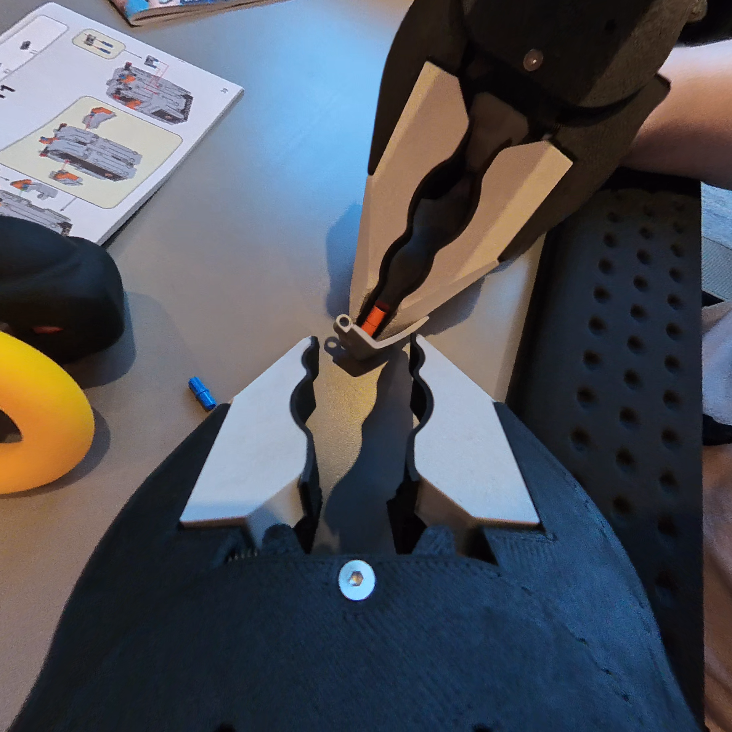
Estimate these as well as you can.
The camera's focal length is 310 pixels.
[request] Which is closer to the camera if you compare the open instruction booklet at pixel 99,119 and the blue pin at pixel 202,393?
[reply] blue pin
